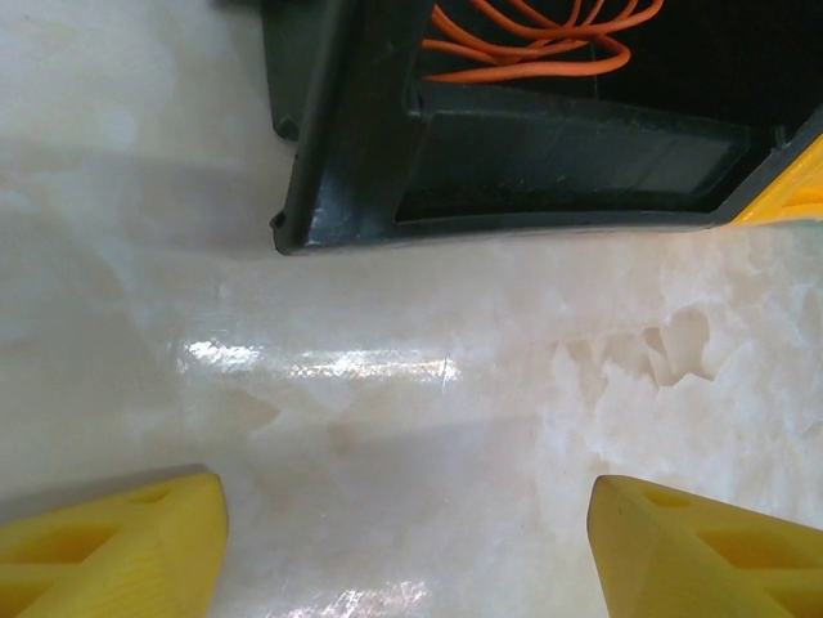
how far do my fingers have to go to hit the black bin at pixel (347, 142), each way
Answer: 8 millimetres to the left; 63 millimetres up; 3 millimetres back
